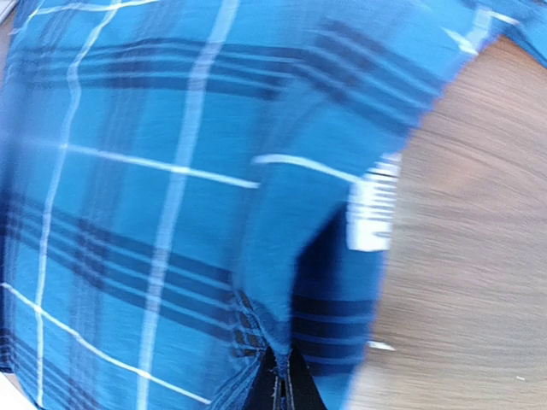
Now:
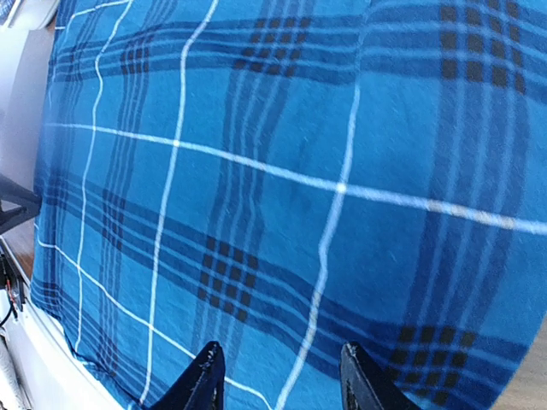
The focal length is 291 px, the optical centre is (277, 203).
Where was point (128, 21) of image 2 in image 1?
[113, 30]
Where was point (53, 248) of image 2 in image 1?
[1, 286]
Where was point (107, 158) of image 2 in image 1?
[81, 183]
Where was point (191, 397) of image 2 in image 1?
on the gripper
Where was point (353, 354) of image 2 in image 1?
on the gripper
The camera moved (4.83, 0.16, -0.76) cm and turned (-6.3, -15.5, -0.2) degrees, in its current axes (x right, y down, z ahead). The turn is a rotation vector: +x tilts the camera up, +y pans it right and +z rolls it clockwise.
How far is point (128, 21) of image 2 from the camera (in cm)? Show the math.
Match in image 1: (113, 30)
Lens distortion: too large to triangulate
Estimated depth ≈ 17.9 cm
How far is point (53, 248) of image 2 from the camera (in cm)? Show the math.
Match in image 1: (1, 286)
Lens distortion: too large to triangulate
Estimated depth ≈ 24.0 cm
